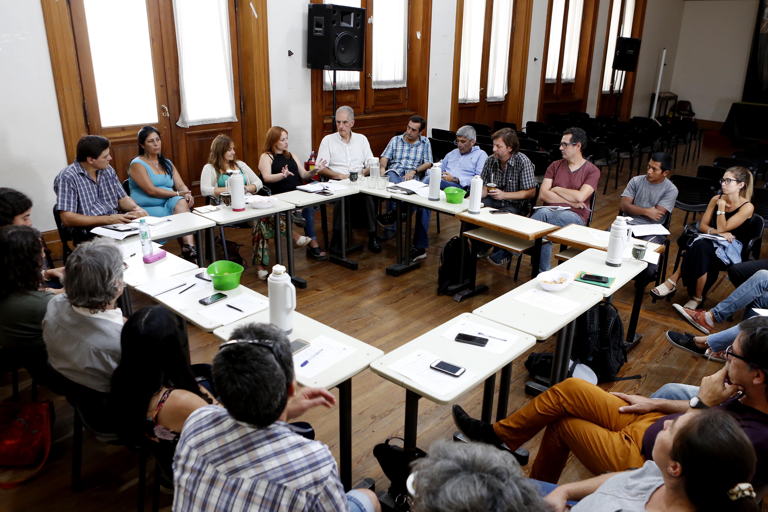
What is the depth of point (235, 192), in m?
3.990
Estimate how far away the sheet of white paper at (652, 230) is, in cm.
385.9
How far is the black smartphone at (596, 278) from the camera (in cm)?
292.0
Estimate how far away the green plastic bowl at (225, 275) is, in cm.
270.5
